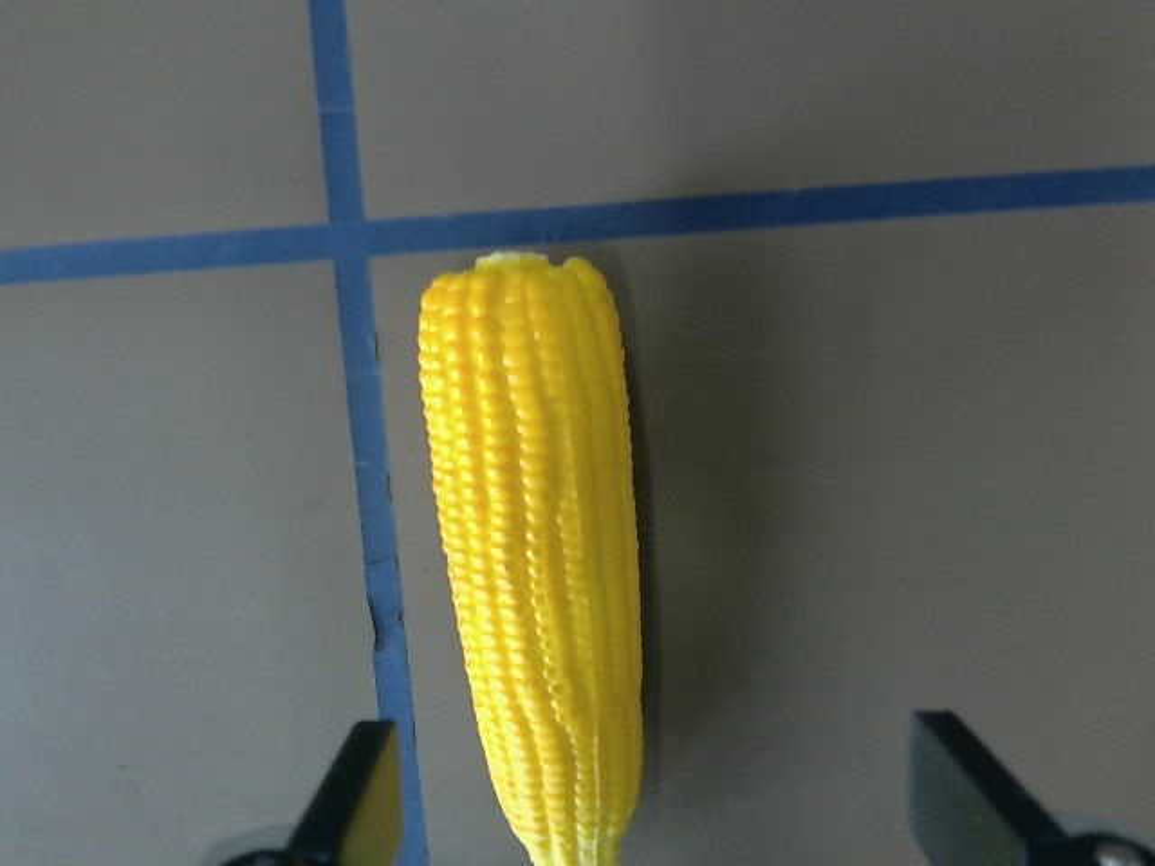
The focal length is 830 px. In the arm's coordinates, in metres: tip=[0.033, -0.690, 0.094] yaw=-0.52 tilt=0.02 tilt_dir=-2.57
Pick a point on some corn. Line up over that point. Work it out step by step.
Corn: pixel (524, 377)
Going straight down, the gripper lands at: (632, 633)
Offset right in the image ≈ -0.026 m
Offset up in the image ≈ 0.067 m
Image right, in the arm's axes = (cos(yaw), sin(yaw)) = (cos(-0.52), sin(-0.52)) = (0.868, -0.497)
Image up, in the arm's axes = (-sin(yaw), cos(yaw)) = (0.497, 0.868)
Move = offset right × image right + offset up × image up = -0.026 × (0.868, -0.497) + 0.067 × (0.497, 0.868) = (0.011, 0.071) m
New position = tip + move = (0.033, -0.690) + (0.011, 0.071) = (0.044, -0.619) m
Distance to move = √(0.011² + 0.071²) = 0.072 m
Lined up before the move (within 0.02 m)? 0.072 ≥ 0.02, so no
